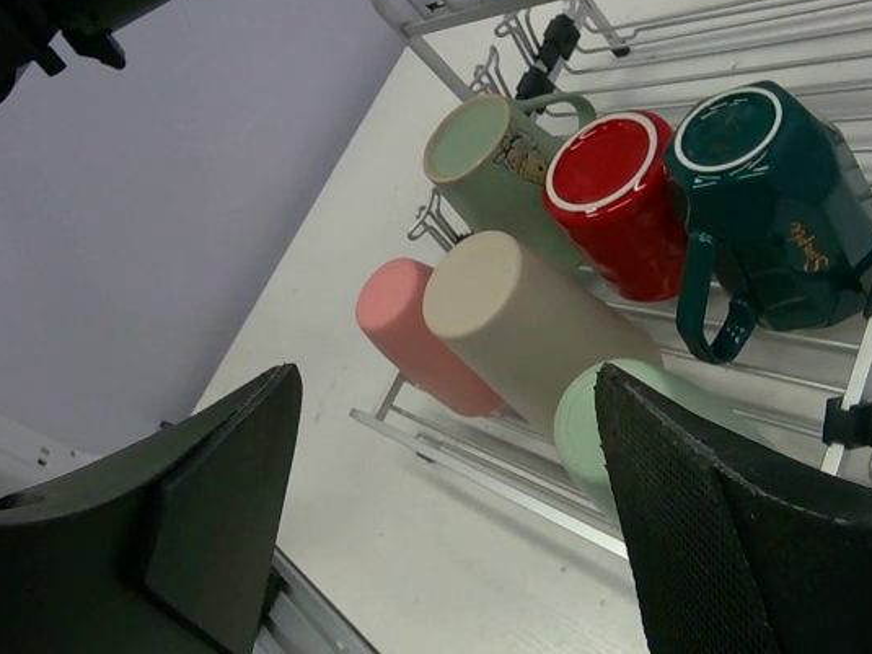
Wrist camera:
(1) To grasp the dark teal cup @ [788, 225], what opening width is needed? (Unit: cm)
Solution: Best guess: 7.7 centimeters.
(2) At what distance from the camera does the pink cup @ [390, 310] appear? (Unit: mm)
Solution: The pink cup @ [390, 310] sits about 377 millimeters away.
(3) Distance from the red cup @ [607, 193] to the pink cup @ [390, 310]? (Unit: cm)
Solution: Straight line: 13.9 centimeters.
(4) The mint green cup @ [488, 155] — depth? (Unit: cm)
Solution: The camera is 39.3 centimeters from the mint green cup @ [488, 155].
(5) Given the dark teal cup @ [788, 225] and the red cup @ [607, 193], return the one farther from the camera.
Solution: The red cup lies farther out.
